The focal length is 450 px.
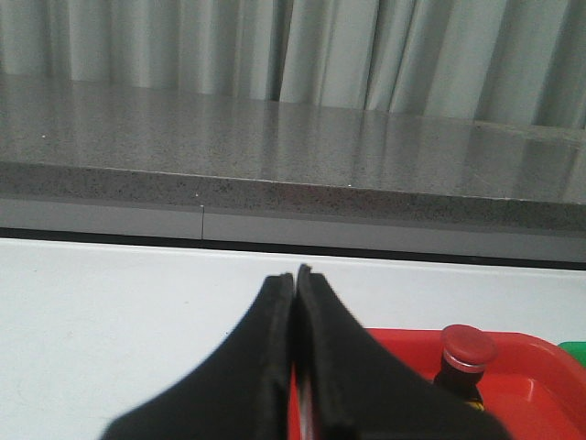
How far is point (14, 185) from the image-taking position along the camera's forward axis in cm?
52.7

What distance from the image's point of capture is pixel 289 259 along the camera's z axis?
56.5 cm

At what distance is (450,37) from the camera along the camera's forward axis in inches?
45.54

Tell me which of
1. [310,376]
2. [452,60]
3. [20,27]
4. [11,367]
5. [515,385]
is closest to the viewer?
[310,376]

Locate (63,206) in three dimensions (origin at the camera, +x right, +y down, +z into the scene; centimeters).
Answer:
(-27.7, 0.9, 54.5)

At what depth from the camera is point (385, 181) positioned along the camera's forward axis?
1.946 ft

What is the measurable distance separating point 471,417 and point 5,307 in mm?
476

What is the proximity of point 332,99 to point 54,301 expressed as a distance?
80.1 centimetres

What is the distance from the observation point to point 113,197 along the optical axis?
0.541 meters

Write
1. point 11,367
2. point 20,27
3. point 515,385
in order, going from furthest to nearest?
1. point 20,27
2. point 515,385
3. point 11,367

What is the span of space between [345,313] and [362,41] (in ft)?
3.373

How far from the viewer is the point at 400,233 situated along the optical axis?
23.40 inches

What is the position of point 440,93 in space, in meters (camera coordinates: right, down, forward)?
(0.394, -0.285, 1.208)

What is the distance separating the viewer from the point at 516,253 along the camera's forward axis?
623 mm

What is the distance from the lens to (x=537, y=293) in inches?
21.42

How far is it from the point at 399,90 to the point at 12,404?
1067mm

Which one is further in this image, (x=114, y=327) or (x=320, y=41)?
(x=320, y=41)

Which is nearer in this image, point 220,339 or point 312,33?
point 220,339

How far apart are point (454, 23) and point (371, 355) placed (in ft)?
4.047

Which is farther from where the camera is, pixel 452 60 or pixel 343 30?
pixel 452 60

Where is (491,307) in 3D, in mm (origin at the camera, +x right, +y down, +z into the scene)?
(222, 121, 508)

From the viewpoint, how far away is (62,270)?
0.495m

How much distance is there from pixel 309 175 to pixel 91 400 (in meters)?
0.352
